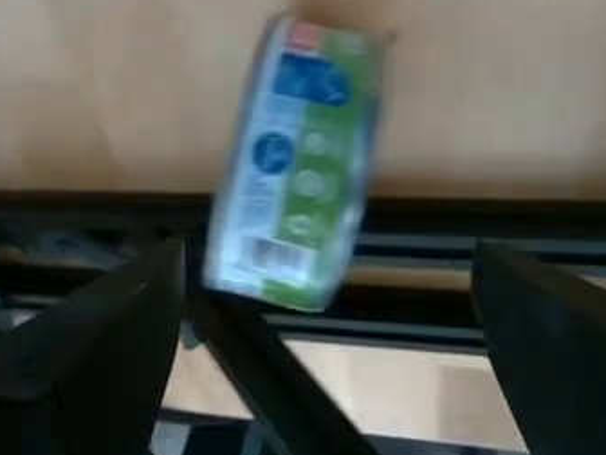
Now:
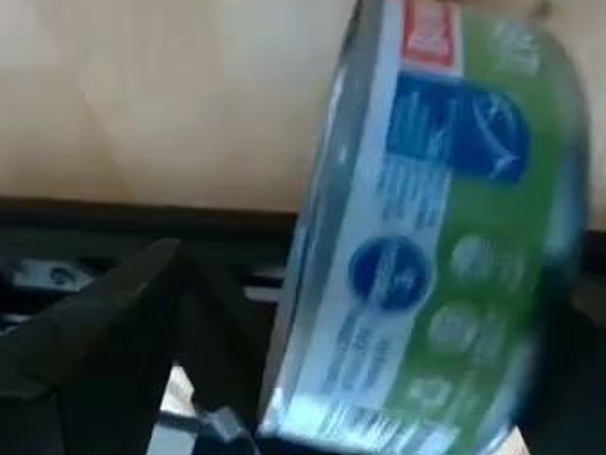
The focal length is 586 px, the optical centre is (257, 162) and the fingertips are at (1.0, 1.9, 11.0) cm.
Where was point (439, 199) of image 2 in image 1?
[299, 115]
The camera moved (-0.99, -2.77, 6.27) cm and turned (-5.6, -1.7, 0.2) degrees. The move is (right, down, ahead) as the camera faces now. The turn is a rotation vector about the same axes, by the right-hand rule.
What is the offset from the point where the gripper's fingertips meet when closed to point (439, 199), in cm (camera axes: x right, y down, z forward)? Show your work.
Match in image 1: (299, 115)
Lens distortion: small
With the camera's turn undone = (299, 115) rotated by (5.6, 1.7, -0.2) degrees = (317, 56)
Shift in y = 56 - 199 = -143 px
Pixels from centre = 56 - 162 = -106 px
Depth = (focal length * move down - pixels from centre * move ahead) / shift = (586 * (-2.77) - (-106) * 6.27) / (-143) = (-1623.22 - (-664.62)) / (-143) = -958.6 / (-143) = 6.7 cm
Right of the camera = (x - centre x) * depth / focal length = (439 - 257) * 6.7 / 586 = 2.1 cm
Down from the camera = (y - centre y) * depth / focal length = (199 - 162) * 6.7 / 586 = 0.4 cm
From the fingertips = (right, down, depth) - fingertips = (2.1, 0.4, 6.7) - (1.0, 1.9, 11.0) = (1.1, -1.5, -4.3) cm
Between the fingers? no
